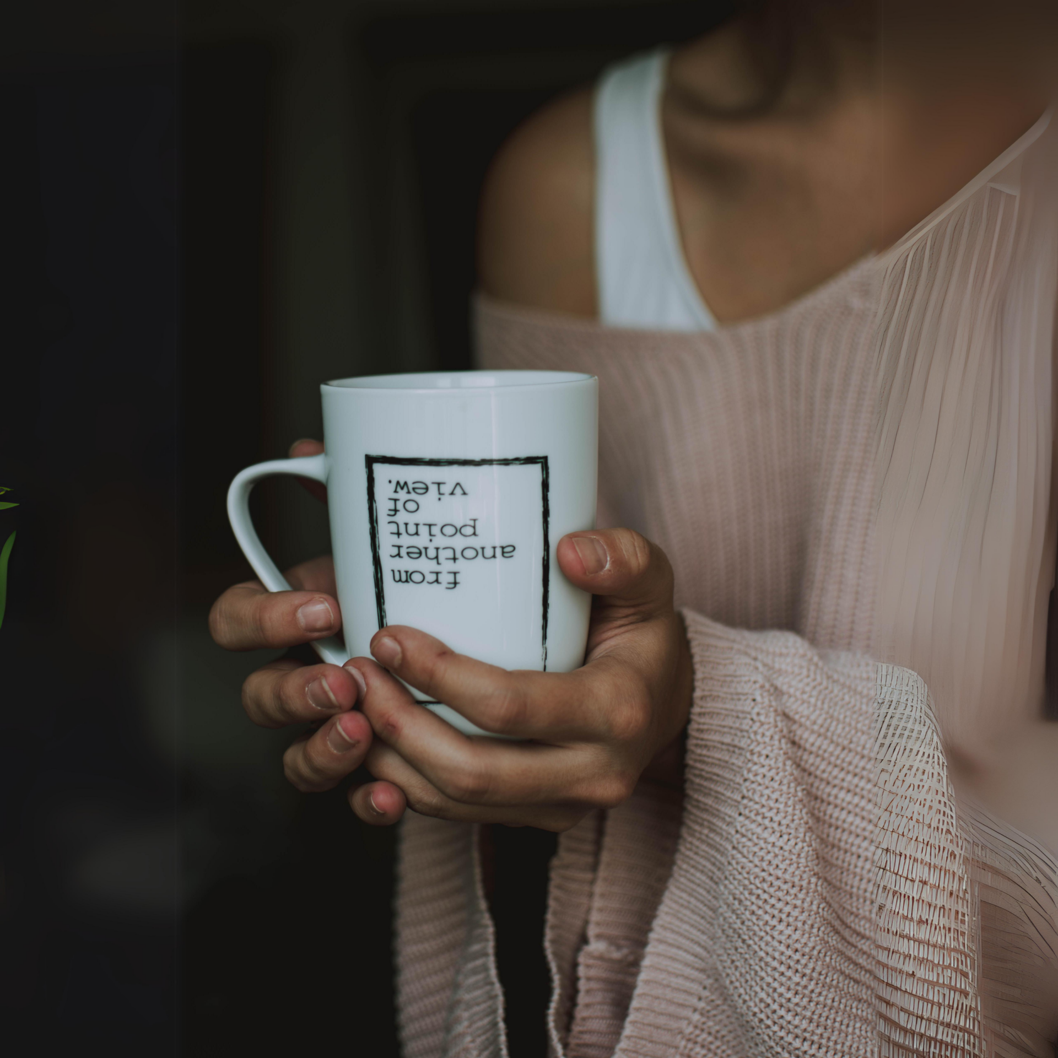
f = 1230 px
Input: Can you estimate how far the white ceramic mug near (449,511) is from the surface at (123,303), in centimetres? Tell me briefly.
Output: Best guess: 16.5 centimetres.
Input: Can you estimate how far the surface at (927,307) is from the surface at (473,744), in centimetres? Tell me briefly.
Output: Best guess: 16.7 centimetres.
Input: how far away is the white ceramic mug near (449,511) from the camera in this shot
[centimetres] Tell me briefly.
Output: Maybe 32.6 centimetres.
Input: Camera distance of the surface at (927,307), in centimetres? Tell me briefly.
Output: Its depth is about 26.3 centimetres.
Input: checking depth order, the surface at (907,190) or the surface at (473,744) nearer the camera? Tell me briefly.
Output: The surface at (907,190).
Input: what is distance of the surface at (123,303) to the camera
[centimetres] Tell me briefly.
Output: Maybe 41.9 centimetres.
